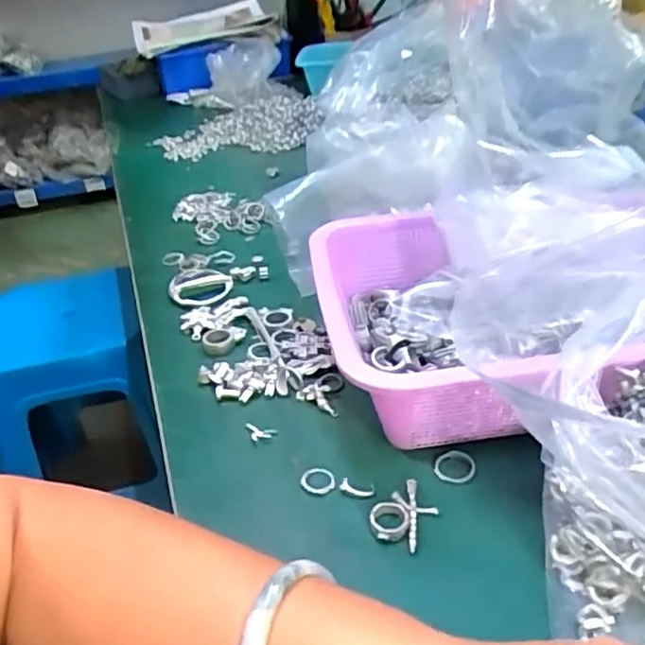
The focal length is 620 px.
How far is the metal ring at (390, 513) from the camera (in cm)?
34.5
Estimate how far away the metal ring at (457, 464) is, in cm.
38.0
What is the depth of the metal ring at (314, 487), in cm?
37.8
